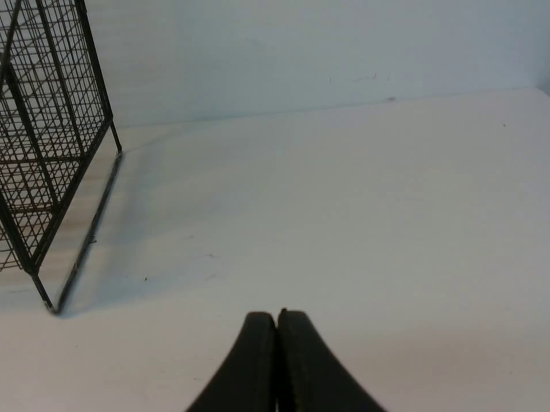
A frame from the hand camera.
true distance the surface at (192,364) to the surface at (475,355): 173mm
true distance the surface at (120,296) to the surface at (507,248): 290mm
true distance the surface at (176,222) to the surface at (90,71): 198mm
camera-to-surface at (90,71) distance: 529mm
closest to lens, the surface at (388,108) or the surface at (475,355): the surface at (475,355)
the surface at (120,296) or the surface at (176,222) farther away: the surface at (176,222)
